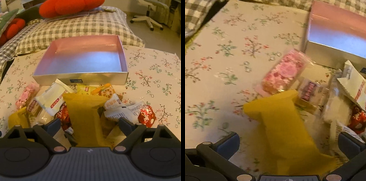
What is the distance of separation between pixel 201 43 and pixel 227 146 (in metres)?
0.235

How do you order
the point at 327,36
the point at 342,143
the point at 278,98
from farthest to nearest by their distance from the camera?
the point at 327,36
the point at 278,98
the point at 342,143

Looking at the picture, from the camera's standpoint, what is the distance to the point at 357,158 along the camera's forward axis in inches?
2.73

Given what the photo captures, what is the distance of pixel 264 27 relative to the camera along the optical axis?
308 millimetres

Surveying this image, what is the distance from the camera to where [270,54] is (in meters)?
0.267

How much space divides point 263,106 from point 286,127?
36 mm

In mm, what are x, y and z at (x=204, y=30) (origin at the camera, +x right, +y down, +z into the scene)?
(-155, -130, 289)

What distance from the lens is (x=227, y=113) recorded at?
19.9 cm

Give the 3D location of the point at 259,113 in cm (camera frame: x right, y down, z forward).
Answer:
(-1.9, 2.6, 17.0)

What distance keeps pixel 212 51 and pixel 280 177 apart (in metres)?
0.258

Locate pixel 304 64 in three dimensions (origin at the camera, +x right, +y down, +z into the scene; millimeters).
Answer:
(46, -42, 240)

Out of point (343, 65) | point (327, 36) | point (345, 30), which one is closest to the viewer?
point (343, 65)

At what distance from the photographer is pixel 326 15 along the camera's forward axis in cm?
36.3

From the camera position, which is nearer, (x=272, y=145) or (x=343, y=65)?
(x=272, y=145)

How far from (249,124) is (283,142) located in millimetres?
62

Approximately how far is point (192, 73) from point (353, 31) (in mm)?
387

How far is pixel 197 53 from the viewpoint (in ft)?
0.831

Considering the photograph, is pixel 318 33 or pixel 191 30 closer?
pixel 191 30

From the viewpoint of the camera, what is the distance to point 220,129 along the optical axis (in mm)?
186

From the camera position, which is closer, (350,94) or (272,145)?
(272,145)

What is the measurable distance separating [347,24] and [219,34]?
1.088 ft

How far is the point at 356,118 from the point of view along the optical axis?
19.2 centimetres

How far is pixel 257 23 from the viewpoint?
316mm
